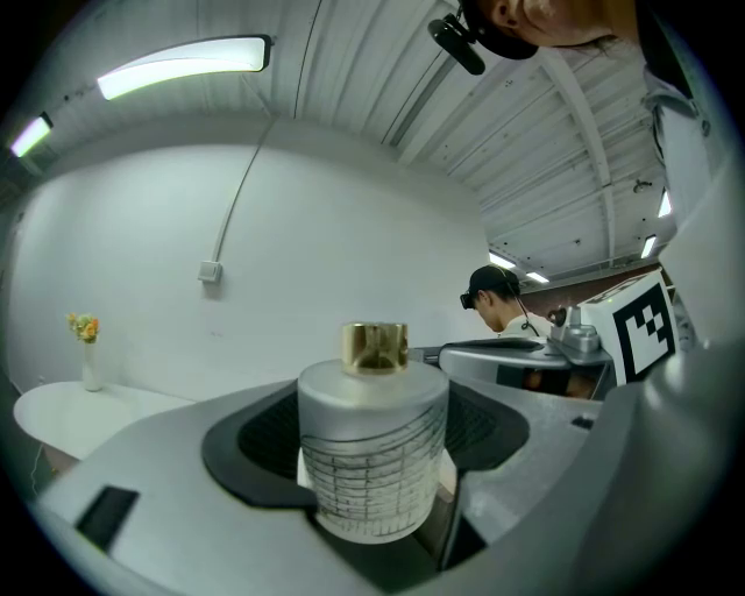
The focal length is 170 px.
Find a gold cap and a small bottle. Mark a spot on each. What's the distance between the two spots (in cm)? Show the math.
Gold cap: pixel (374, 348), depth ≈ 6.9 cm
Small bottle: pixel (374, 409), depth ≈ 5.6 cm
Gap across the image ≈ 1.9 cm
Depth gap = 6.9 - 5.6 = 1.3 cm
Straight-line distance = √(gap across the image² + depth gap²) = √(1.9² + 1.3²) = 2.3 cm
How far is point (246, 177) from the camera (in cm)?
74.2
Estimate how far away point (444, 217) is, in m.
1.30
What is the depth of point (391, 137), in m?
1.16
